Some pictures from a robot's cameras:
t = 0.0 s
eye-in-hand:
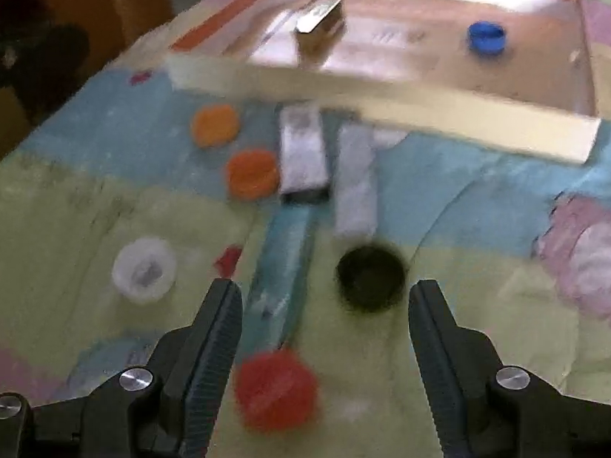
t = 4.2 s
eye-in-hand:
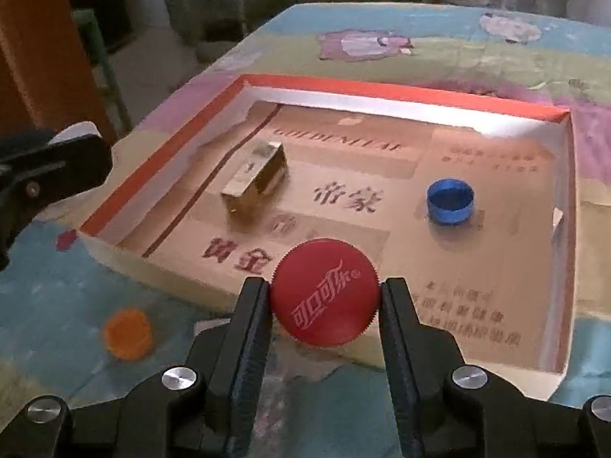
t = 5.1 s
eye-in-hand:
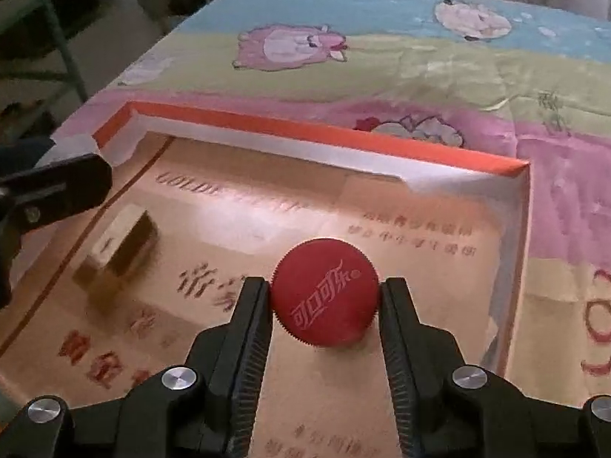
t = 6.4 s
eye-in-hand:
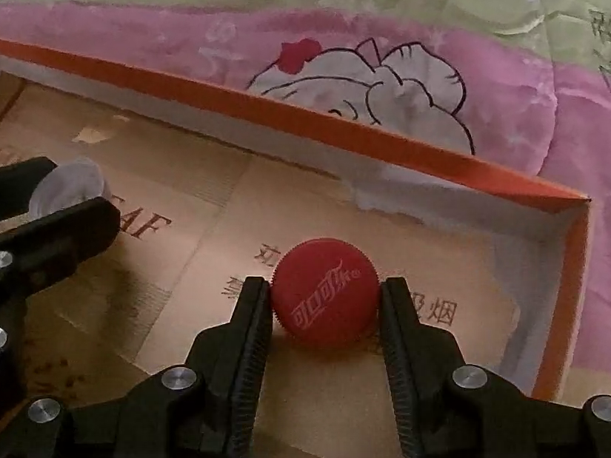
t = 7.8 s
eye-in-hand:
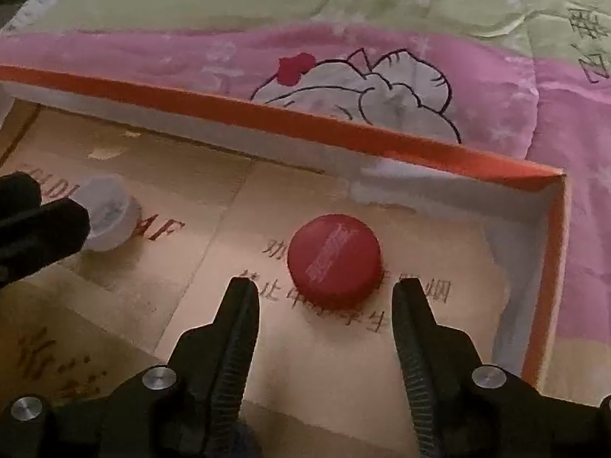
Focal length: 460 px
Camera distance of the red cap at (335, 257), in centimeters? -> Maybe 13.9 centimetres.
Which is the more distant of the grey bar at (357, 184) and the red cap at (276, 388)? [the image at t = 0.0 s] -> The grey bar lies farther out.
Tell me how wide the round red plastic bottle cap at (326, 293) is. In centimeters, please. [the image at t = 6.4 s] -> About 2.7 centimetres.
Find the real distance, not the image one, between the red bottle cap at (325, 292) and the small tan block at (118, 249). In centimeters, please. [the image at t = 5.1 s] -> Around 17.7 centimetres, point to point.
